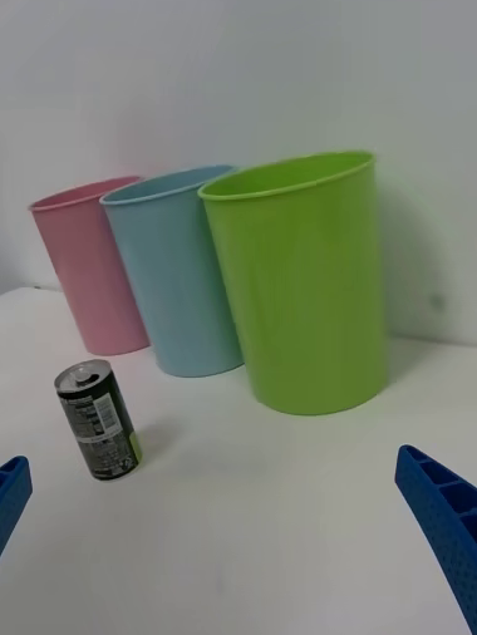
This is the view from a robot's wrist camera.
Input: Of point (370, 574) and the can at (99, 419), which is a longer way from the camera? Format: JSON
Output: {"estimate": "can at (99, 419)"}
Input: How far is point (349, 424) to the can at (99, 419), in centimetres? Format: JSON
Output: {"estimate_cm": 22.7}
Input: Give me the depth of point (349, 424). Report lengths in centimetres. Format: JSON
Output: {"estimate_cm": 46.3}
